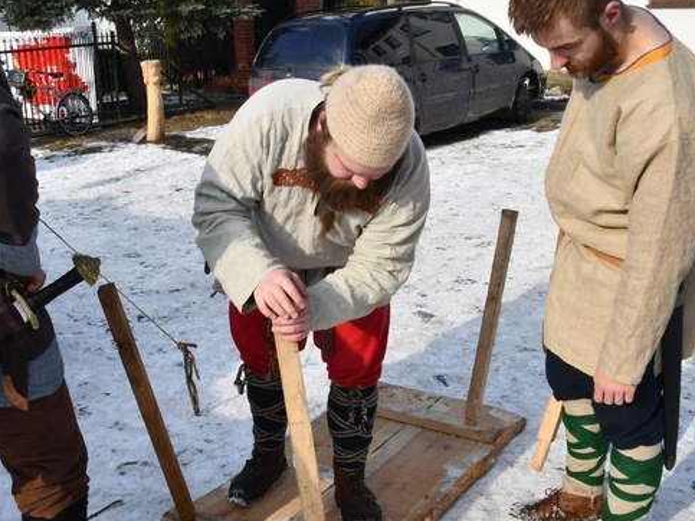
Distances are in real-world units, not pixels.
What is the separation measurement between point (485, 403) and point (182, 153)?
6860 millimetres

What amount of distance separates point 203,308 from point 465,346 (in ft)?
5.36

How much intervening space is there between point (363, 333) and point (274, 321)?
48 centimetres

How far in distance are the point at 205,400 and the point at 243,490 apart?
3.09 feet

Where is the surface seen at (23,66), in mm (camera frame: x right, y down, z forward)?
(-5016, -3001, 11388)

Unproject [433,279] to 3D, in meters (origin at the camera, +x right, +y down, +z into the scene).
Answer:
(0.57, 0.13, 5.20)

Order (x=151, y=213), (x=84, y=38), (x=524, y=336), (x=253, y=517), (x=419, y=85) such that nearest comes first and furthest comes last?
(x=253, y=517)
(x=524, y=336)
(x=151, y=213)
(x=419, y=85)
(x=84, y=38)

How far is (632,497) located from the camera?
246cm

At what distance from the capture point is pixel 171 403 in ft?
12.0

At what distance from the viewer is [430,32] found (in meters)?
9.17

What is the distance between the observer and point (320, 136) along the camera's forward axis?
2.14 meters

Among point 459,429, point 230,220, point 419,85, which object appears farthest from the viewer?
point 419,85

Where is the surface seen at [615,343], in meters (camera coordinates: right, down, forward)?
(0.73, 0.23, 2.17)

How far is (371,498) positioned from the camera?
272 centimetres

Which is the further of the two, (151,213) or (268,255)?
(151,213)

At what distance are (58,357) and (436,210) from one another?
508cm

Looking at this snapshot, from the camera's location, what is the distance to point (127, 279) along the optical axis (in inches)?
207

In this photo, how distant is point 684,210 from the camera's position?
2.01 meters

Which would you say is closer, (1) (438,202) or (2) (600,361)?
(2) (600,361)

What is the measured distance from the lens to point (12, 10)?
1051 centimetres

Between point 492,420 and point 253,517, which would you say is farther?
point 492,420

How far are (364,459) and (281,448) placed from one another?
1.19 feet

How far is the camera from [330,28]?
8.23 m
